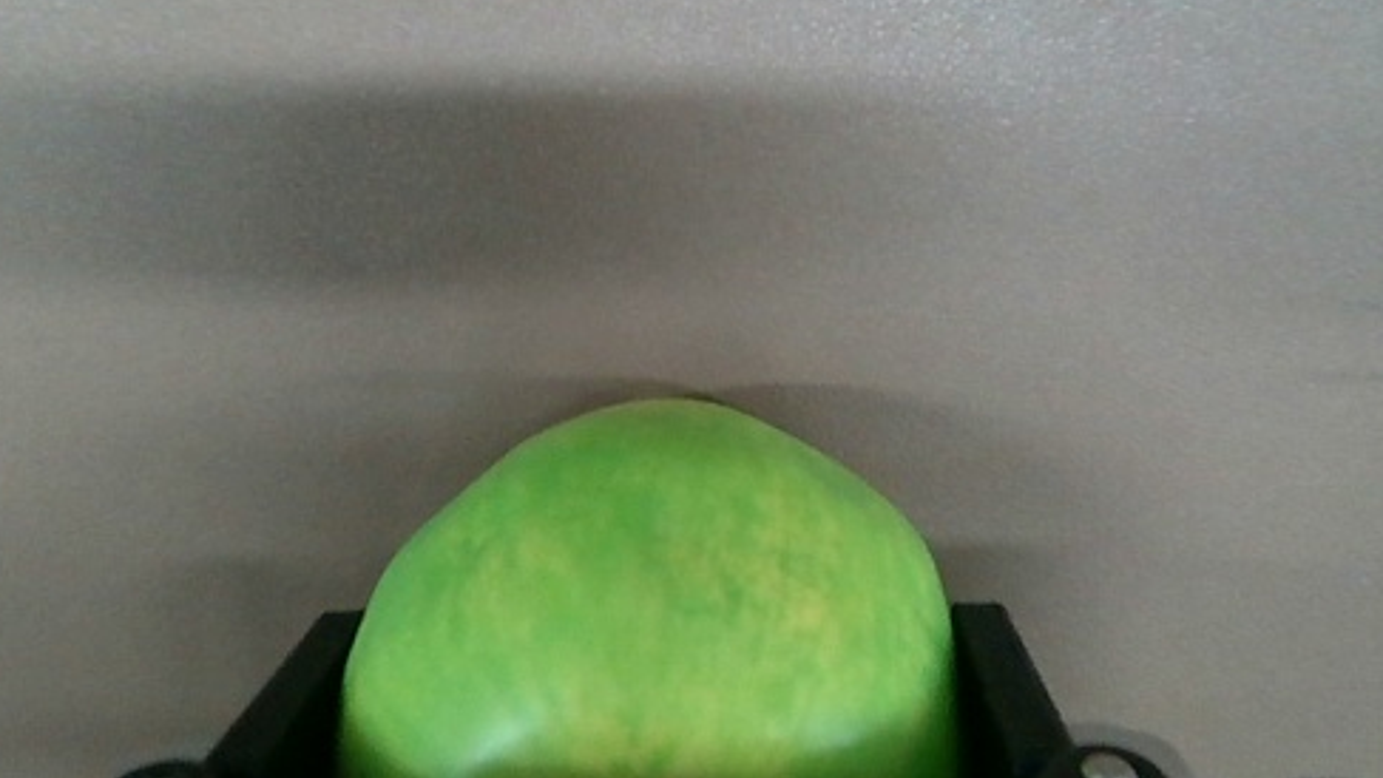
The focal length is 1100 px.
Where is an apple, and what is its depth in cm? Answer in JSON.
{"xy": [651, 674], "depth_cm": 10.7}
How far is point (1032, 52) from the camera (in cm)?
15.6
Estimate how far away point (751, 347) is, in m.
0.16
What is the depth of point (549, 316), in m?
0.16
